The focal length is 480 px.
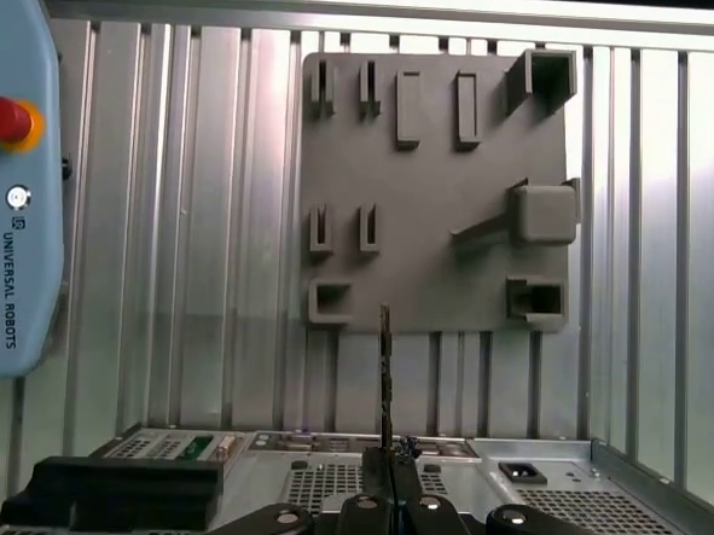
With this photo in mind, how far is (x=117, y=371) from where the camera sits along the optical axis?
364 millimetres

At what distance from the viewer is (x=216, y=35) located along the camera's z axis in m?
0.377

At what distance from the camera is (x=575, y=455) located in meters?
0.361

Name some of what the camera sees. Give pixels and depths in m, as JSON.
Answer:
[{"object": "pale blue pendant", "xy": [9, 216], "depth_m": 0.325}, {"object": "ribbed aluminium table", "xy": [215, 216], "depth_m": 0.371}, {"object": "grey holder tray", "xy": [431, 203], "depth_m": 0.370}]

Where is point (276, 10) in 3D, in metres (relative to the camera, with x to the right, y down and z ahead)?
(-0.065, -0.206, 0.381)

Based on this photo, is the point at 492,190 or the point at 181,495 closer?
the point at 181,495

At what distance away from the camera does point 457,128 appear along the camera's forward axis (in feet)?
1.212

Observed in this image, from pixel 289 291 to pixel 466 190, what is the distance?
0.158 m

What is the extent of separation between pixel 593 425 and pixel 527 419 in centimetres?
5.3

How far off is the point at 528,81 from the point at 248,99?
210mm

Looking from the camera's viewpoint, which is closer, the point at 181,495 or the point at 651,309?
the point at 181,495

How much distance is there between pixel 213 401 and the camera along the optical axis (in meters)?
0.365

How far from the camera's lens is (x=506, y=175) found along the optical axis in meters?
0.372

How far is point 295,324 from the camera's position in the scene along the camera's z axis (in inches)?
14.54

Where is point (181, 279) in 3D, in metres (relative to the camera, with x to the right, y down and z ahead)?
(-0.135, 0.009, 0.368)

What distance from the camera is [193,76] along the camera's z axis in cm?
37.6

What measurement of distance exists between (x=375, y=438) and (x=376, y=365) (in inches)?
2.13
